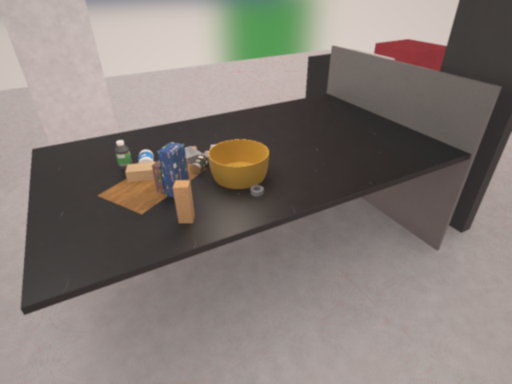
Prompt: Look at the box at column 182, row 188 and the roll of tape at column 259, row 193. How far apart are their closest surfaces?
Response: 243 millimeters

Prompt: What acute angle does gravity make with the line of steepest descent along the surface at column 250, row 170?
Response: 2°

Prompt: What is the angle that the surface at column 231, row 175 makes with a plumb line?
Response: 5°

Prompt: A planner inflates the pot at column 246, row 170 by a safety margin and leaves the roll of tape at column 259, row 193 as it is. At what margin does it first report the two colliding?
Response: 17 millimeters

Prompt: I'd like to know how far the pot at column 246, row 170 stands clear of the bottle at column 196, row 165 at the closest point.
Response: 42 millimeters

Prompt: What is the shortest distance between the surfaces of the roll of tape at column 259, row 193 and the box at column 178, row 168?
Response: 249 millimeters

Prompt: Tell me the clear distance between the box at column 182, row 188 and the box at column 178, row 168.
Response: 112 millimeters

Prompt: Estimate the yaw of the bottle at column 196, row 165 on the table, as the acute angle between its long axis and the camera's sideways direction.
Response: 77°

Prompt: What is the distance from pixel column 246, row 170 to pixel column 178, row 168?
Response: 261 millimeters

